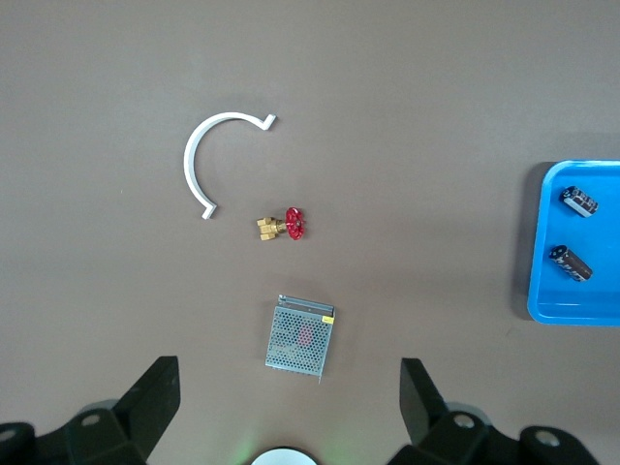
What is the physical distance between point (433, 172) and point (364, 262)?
18.3 centimetres

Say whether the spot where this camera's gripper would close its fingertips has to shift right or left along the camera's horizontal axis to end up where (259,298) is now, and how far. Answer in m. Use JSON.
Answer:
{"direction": "left", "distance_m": 0.084}

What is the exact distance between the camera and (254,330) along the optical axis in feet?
2.195

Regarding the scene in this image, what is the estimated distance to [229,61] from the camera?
58.7cm

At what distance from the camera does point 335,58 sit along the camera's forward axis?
1.901 ft

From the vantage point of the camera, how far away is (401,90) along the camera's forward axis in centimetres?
58.3

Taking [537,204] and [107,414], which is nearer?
[107,414]

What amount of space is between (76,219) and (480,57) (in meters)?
0.715

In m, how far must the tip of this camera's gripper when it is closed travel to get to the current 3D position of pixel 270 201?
0.480

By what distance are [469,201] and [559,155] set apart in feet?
0.507

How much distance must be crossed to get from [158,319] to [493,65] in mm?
698

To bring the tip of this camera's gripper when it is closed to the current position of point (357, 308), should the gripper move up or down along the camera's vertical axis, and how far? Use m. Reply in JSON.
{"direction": "down", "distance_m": 0.062}

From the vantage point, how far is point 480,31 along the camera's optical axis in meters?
0.562

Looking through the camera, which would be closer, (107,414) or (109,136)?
(107,414)

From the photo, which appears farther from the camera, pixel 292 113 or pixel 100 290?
pixel 100 290

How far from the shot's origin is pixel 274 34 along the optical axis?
57.7 centimetres

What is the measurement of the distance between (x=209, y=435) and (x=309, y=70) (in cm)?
68.0

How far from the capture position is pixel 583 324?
60.3 cm

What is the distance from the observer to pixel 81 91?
0.606m

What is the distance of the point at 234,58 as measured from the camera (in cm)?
58.6

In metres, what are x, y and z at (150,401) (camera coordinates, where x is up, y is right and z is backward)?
(-0.055, -0.055, -0.125)

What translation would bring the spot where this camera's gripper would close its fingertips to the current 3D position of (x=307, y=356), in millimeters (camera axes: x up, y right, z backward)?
(-142, 1, -473)

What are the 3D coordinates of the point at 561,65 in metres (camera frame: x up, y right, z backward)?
(0.260, 0.377, -0.565)

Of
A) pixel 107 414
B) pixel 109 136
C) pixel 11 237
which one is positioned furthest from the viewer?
pixel 11 237

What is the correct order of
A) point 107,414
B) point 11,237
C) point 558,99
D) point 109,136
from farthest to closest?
point 11,237 > point 109,136 > point 558,99 > point 107,414

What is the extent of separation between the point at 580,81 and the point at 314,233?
1.550ft

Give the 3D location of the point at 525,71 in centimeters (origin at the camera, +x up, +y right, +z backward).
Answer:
(25.3, 32.5, -56.9)
